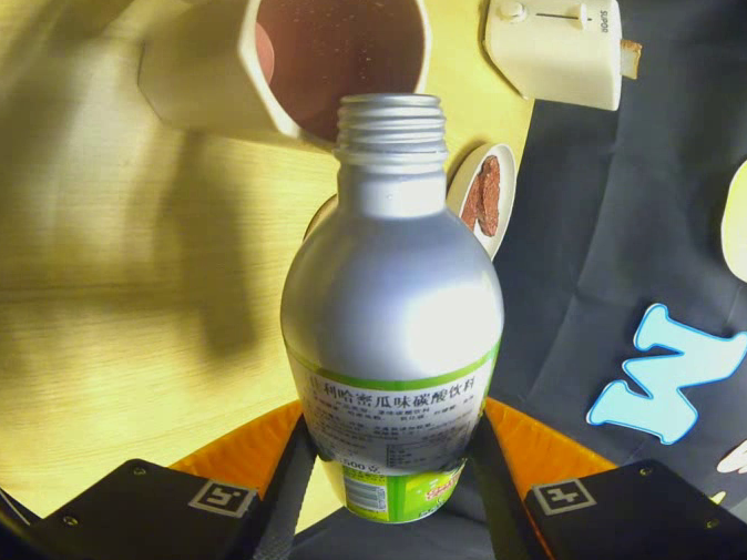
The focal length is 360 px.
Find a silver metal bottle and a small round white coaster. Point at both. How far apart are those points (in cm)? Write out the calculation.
Silver metal bottle: pixel (394, 288), depth ≈ 7.8 cm
Small round white coaster: pixel (508, 180), depth ≈ 51.8 cm
Offset in the image plane ≈ 22.4 cm
Depth offset = 51.8 − 7.8 = 44.0 cm
Straight-line distance = √(offset in the image plane² + depth offset²) = √(22.4² + 44.0²) = 49.4 cm
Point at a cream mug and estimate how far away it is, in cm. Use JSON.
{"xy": [207, 72], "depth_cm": 8.2}
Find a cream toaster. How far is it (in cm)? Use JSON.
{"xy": [556, 47], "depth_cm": 31.1}
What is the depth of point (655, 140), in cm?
53.2
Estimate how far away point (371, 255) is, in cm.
8.1
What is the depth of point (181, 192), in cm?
16.0
